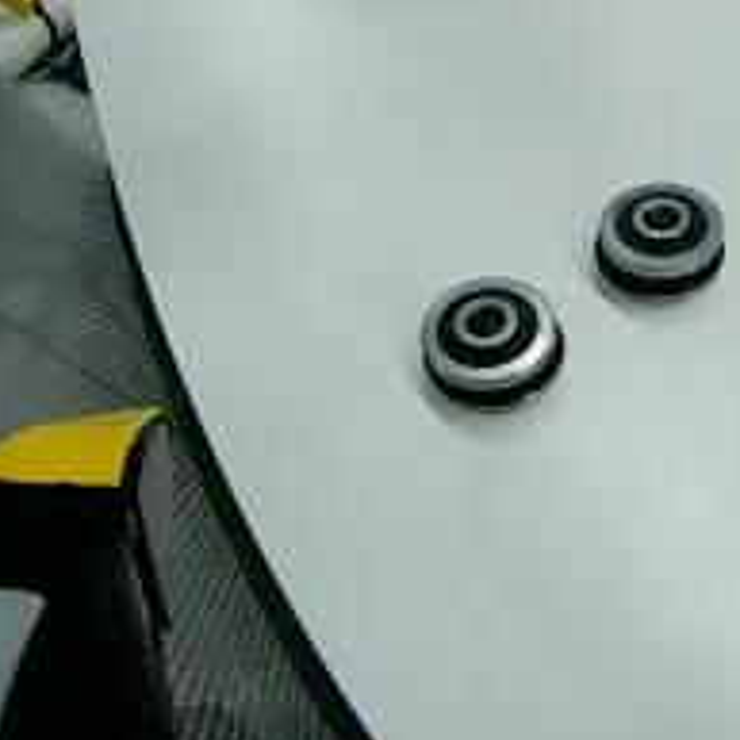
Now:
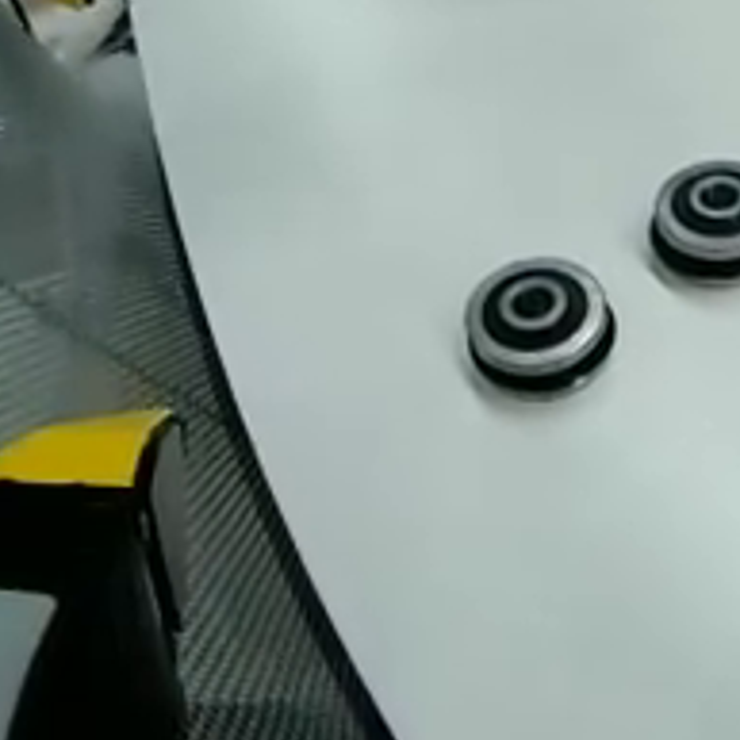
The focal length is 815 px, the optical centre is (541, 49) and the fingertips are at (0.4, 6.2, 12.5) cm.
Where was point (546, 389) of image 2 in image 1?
[498, 404]
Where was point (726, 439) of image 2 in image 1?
[673, 449]
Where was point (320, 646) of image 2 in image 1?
[284, 649]
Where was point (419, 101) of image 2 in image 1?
[366, 121]
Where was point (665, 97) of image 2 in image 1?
[606, 119]
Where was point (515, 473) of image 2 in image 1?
[471, 486]
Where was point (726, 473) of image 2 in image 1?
[674, 482]
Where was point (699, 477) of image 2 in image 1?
[648, 486]
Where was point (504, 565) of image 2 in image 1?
[464, 570]
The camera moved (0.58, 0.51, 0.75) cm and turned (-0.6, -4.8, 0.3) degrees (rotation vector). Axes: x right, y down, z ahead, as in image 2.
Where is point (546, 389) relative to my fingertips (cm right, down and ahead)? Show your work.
Match in image 1: (498, 404)
Lens distortion: too large to triangulate
Depth ≈ 21.6 cm
Right of the camera ≈ 0.2 cm
Down from the camera ≈ 9.6 cm
Offset = (right, down, depth) - fingertips = (0.2, 9.6, 21.6) - (0.4, 6.2, 12.5) = (-0.2, 3.4, 9.1) cm
Between the fingers? no
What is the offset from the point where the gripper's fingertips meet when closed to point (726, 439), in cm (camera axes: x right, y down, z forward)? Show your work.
Match in image 1: (673, 449)
Lens distortion: too large to triangulate
Depth ≈ 19.8 cm
Right of the camera ≈ 5.0 cm
Down from the camera ≈ 10.5 cm
Offset = (right, down, depth) - fingertips = (5.0, 10.5, 19.8) - (0.4, 6.2, 12.5) = (4.6, 4.3, 7.3) cm
Between the fingers? no
